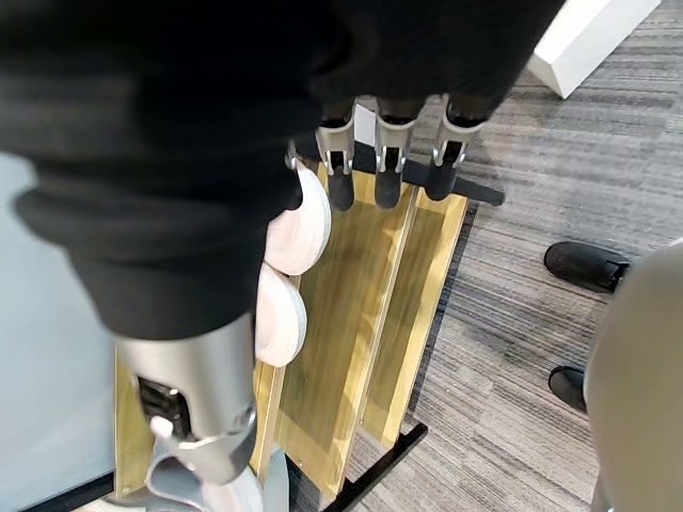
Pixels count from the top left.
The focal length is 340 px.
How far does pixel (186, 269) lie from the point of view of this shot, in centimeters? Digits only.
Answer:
5
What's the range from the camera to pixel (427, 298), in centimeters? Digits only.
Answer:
61
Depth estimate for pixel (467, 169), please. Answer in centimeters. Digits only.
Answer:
62
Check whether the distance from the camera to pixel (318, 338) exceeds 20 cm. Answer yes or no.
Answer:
yes
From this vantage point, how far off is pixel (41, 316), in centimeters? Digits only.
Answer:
35
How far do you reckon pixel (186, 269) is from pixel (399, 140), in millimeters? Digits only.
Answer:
126
